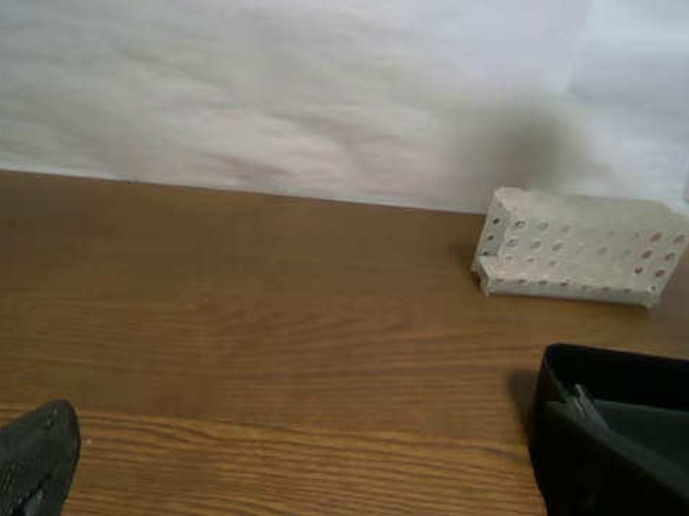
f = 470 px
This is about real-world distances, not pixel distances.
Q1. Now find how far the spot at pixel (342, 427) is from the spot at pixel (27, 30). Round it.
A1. 56 centimetres

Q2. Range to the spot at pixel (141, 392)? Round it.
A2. 31 centimetres

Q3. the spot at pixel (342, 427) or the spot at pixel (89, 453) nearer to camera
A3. the spot at pixel (89, 453)

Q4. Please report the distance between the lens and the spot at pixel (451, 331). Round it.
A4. 42 centimetres

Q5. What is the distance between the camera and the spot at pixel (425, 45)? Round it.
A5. 55 centimetres

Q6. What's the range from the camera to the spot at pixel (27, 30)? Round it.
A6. 51 centimetres

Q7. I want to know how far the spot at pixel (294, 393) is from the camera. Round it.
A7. 33 centimetres

